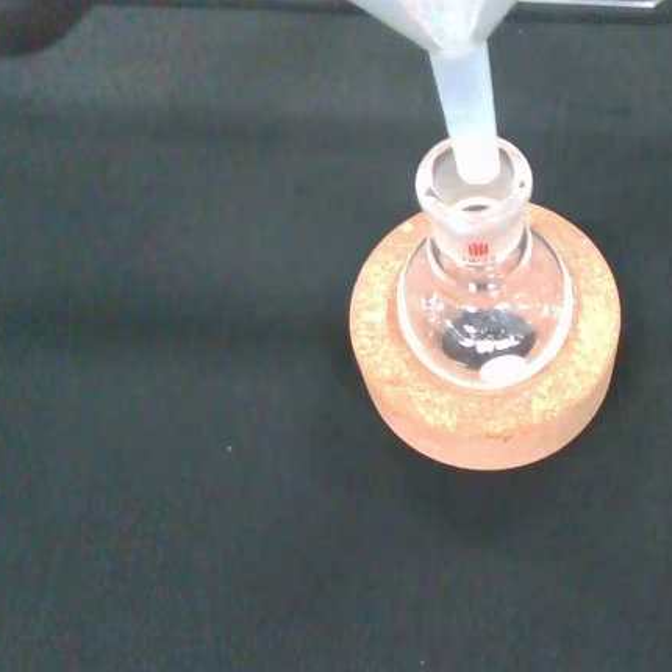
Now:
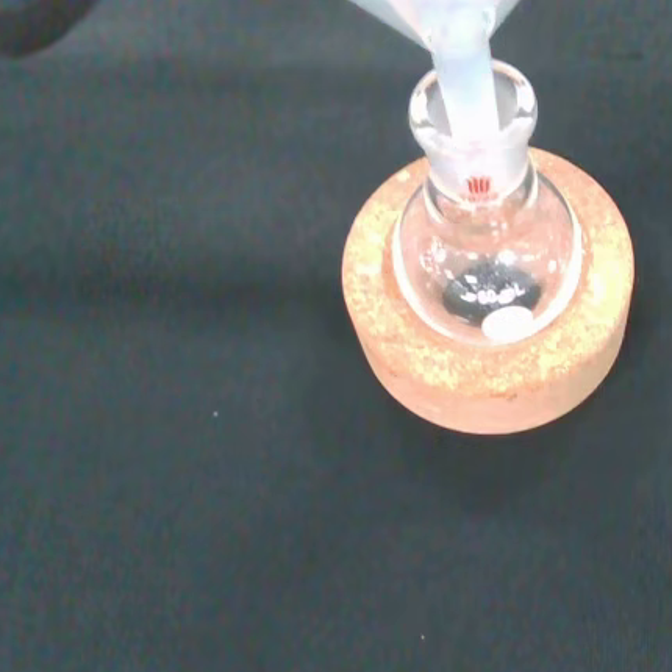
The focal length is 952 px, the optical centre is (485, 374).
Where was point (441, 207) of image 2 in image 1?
[444, 265]
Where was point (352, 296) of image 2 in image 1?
[359, 341]
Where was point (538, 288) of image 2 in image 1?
[531, 335]
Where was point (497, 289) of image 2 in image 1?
[494, 339]
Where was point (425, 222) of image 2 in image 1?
[429, 277]
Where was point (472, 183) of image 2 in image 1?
[473, 247]
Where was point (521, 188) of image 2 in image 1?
[516, 250]
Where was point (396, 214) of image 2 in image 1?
[400, 264]
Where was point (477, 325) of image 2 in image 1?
[475, 370]
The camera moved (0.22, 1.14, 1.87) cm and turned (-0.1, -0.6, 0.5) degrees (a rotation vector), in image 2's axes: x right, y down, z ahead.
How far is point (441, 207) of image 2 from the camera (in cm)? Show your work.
In image 1: (444, 265)
Lens distortion: small
Without the rotation = (444, 265) rotated by (0.1, 0.6, -0.5) degrees = (453, 264)
Parallax in y = 264 − 207 = 57 px
Pixels from centre = 264 − 374 = -110 px
Depth = (focal length × move down − pixels from centre × move ahead) ÷ parallax = (952 × 1.14 − (-110) × 1.87) ÷ 57 = (1085.28 − (-205.7)) ÷ 57 = 1290.98 ÷ 57 = 22.6 cm
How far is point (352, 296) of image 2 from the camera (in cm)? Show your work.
In image 1: (359, 341)
Lens distortion: small
Without the rotation = (359, 341) rotated by (0.1, 0.6, -0.5) degrees = (369, 340)
Parallax in y = 340 − 296 = 44 px
Pixels from centre = 340 − 374 = -34 px
Depth = (focal length × move down − pixels from centre × move ahead) ÷ parallax = (952 × 1.14 − (-34) × 1.87) ÷ 44 = (1085.28 − (-63.58)) ÷ 44 = 1148.86 ÷ 44 = 26.1 cm
